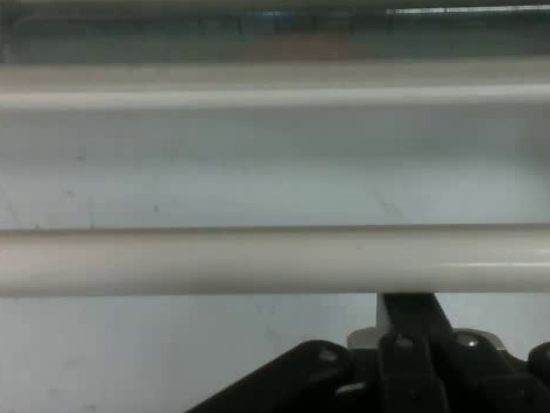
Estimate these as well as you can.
> If I'm looking through this camera, how far away is the spot at pixel (308, 200) in mm? A rough figure will do.
355 millimetres
> How far is the spot at pixel (226, 316) from where the picture was taken in mm? A rough figure will do.
331 millimetres
> Distance, the spot at pixel (106, 379) to the spot at pixel (226, 316) in mm? A rough figure will do.
60 millimetres
> Roughly how far is the spot at pixel (150, 366) from the spot at pixel (253, 355) in the actual scene in mm? A rough figure will do.
46 millimetres
> Please determine how far apart the spot at pixel (308, 200) and the spot at pixel (67, 373) are. Answer in mm. A rough figure will do.
139 millimetres
> How far away from the viewer does the spot at pixel (242, 158) sit in mm? A rough figure will do.
367 millimetres
> Has the spot at pixel (67, 373) got more than 660 millimetres of space between it and the camera? (Y/N)
N
> Along the viewing direction, how far away is the spot at pixel (150, 366) in mm? A rough figure will do.
322 millimetres
